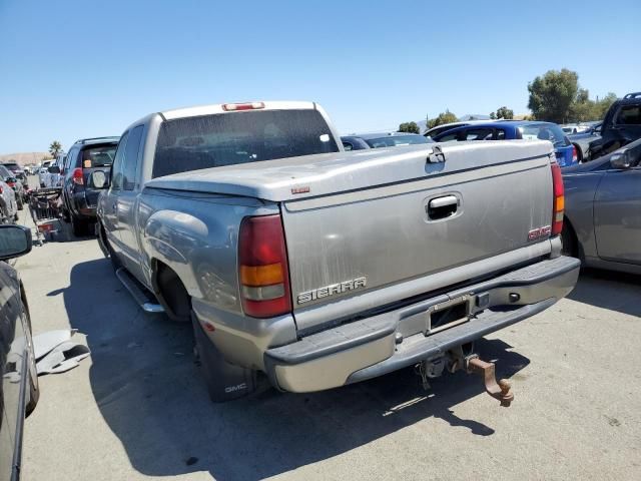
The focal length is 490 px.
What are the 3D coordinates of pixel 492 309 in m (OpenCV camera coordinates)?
(1.04, 0.42, 2.96)

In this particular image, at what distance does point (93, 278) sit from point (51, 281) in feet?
2.19

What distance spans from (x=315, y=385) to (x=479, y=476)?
94 cm

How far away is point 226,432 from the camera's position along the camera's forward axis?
117 inches

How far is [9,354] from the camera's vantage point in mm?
2250

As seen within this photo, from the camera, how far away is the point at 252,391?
2900 mm

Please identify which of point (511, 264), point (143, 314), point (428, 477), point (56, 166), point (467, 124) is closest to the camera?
point (428, 477)

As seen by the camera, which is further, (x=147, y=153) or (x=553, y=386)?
(x=147, y=153)

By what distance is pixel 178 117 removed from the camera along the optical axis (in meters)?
4.06

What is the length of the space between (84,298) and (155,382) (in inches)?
118

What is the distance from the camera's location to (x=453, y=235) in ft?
8.96

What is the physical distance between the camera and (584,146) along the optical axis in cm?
1595

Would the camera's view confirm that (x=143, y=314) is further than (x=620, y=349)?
Yes

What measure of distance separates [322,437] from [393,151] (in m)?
1.73

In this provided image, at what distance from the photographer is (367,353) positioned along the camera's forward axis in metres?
2.37

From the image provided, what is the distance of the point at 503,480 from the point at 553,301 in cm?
124

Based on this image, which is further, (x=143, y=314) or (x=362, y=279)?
(x=143, y=314)

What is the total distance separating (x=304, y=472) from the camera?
8.40 ft

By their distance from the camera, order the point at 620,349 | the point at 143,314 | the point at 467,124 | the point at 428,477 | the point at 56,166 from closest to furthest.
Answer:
the point at 428,477
the point at 620,349
the point at 143,314
the point at 467,124
the point at 56,166

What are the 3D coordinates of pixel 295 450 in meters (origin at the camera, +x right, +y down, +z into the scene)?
(-0.14, 1.18, 2.75)

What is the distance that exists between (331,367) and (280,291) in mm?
431

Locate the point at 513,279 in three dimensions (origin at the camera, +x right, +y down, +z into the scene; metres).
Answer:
(1.17, 0.23, 2.96)

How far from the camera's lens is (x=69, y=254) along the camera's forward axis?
30.5 ft
